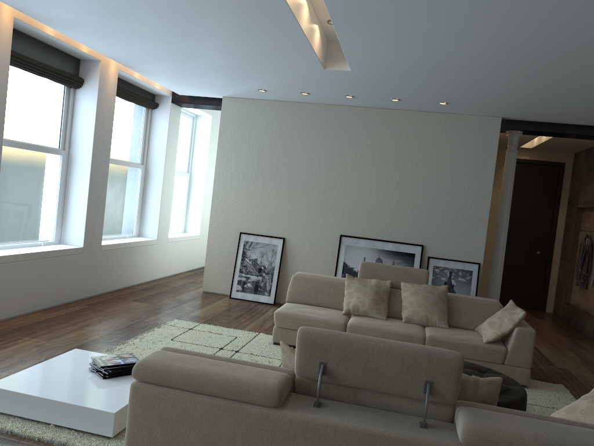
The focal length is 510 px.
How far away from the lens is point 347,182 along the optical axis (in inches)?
293

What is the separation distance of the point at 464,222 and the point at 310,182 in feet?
7.36

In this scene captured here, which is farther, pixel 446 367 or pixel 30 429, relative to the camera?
pixel 30 429

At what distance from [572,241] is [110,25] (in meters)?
8.10

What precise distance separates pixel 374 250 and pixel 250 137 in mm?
2489

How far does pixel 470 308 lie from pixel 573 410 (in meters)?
2.86

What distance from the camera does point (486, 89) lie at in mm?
5614

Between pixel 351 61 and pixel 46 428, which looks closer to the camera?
pixel 46 428

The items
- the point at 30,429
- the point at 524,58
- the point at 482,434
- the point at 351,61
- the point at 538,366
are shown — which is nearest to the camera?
the point at 482,434

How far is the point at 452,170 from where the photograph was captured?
713 centimetres

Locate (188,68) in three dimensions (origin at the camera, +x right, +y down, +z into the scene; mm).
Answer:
(-1322, -1872, 6253)

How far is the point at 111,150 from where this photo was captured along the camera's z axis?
7462mm

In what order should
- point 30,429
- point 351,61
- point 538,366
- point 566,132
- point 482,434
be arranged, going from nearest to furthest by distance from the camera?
point 482,434 → point 30,429 → point 351,61 → point 538,366 → point 566,132

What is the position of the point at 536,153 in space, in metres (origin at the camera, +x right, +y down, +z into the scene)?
(4.47, -1.31, 9.62)

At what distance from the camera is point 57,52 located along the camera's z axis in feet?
19.7

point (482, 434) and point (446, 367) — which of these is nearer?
point (482, 434)

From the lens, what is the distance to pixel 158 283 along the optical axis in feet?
27.0

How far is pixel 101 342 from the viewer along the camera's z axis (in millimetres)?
4910

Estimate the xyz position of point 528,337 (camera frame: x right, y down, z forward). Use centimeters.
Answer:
(221, 109, 490)

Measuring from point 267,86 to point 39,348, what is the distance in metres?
4.11

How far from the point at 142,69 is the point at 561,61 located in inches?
190

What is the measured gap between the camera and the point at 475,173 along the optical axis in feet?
23.2

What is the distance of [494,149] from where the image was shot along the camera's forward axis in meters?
7.01
